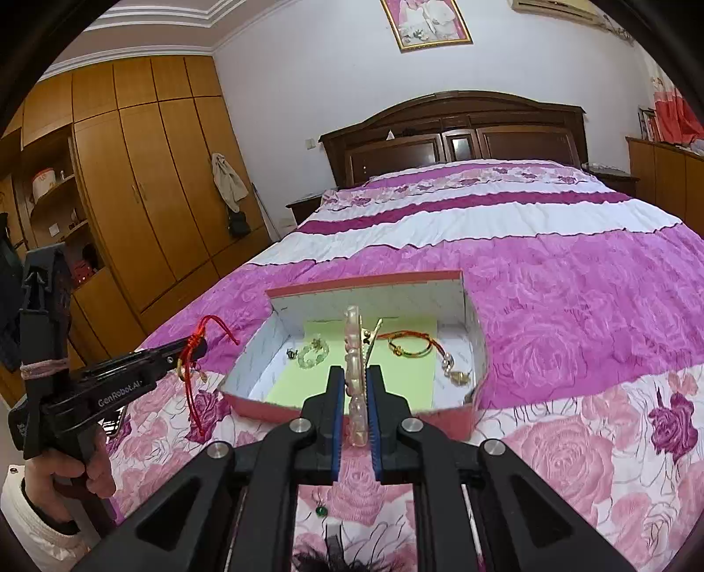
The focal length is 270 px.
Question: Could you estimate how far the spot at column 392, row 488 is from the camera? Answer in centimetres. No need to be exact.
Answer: 18

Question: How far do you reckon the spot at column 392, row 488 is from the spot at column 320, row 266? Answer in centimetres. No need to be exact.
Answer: 53

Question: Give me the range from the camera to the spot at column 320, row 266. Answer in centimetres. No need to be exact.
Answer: 64

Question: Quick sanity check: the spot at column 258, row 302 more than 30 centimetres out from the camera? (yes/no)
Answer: yes

